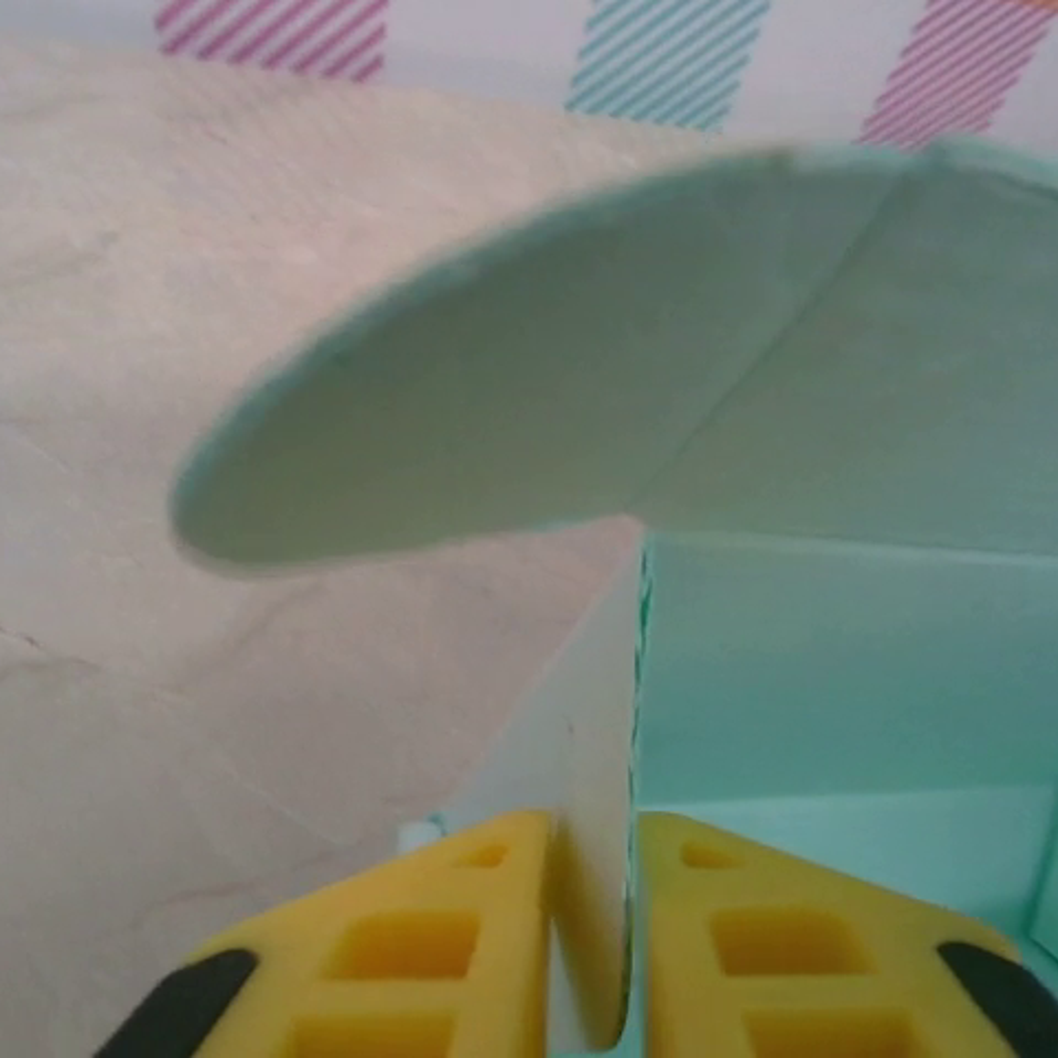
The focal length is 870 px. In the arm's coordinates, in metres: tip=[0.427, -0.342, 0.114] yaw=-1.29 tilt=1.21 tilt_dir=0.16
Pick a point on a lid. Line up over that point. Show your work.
Lid: pixel (975, 347)
Spot straight below the gripper: (594, 859)
Gap right in the picture ≈ 0.012 m
Gap up in the picture ≈ 0.019 m
Picture right, in the arm's axes = (cos(yaw), sin(yaw)) = (cos(-1.29), sin(-1.29)) = (0.277, -0.961)
Picture up, in the arm's axes = (-sin(yaw), cos(yaw)) = (0.961, 0.277)
Move = gap right × picture right + gap up × picture up = 0.012 × (0.277, -0.961) + 0.019 × (0.961, 0.277) = (0.022, -0.006) m
New position = tip + move = (0.427, -0.342) + (0.022, -0.006) = (0.449, -0.348) m
Distance to move = √(0.022² + (-0.006)²) = 0.023 m
Lined up before moving (within 0.02 m)? 0.023 ≥ 0.02, so no
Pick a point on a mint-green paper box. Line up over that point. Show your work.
Mint-green paper box: pixel (944, 417)
Spot straight below the gripper: (594, 859)
Gap right in the picture ≈ 0.016 m
Gap up in the picture ≈ 0.022 m
Picture right, in the arm's axes = (cos(yaw), sin(yaw)) = (cos(-1.29), sin(-1.29)) = (0.277, -0.961)
Picture up, in the arm's axes = (-sin(yaw), cos(yaw)) = (0.961, 0.277)
Move = gap right × picture right + gap up × picture up = 0.016 × (0.277, -0.961) + 0.022 × (0.961, 0.277) = (0.026, -0.009) m
New position = tip + move = (0.427, -0.342) + (0.026, -0.009) = (0.453, -0.351) m
Distance to move = √(0.026² + (-0.009)²) = 0.028 m
Lined up before moving (within 0.02 m)? 0.028 ≥ 0.02, so no
